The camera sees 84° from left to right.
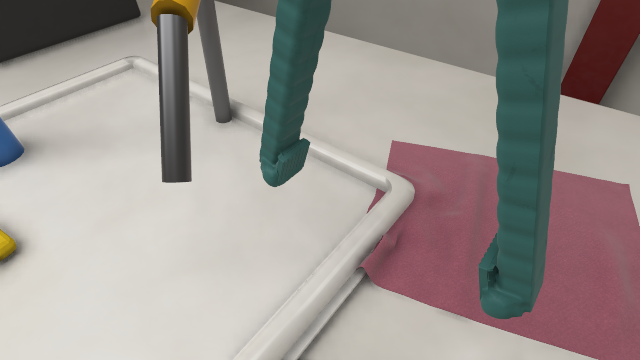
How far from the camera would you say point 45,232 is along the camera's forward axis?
0.49 meters

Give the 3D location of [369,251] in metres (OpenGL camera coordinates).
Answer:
(0.062, -0.090, -0.444)

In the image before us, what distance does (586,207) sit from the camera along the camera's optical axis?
19.78 inches

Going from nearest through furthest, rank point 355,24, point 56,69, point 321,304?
1. point 321,304
2. point 56,69
3. point 355,24

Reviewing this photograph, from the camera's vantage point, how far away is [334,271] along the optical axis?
40.8cm

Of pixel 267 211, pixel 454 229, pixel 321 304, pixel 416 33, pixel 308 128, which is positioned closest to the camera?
pixel 321 304

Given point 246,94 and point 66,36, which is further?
point 66,36

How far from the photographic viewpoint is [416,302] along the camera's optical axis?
0.41 m

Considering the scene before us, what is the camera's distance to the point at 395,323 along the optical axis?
1.286ft

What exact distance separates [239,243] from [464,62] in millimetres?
1014

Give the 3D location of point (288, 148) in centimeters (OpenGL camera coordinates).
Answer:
(-2.9, 2.9, -32.5)

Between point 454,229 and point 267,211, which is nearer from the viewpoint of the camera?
point 454,229

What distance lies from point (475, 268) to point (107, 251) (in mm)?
471

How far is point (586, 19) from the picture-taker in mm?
899

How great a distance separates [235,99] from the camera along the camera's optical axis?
753mm

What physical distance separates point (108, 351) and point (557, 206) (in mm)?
593

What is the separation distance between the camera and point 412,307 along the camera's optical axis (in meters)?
0.41

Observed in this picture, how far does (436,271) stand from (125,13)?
1182 millimetres

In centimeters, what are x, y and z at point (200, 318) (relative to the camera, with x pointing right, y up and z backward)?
(-13.3, -15.4, -39.4)

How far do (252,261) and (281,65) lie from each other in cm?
27.4

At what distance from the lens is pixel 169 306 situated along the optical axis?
0.41 meters

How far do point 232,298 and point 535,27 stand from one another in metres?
0.38

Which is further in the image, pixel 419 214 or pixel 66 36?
pixel 66 36
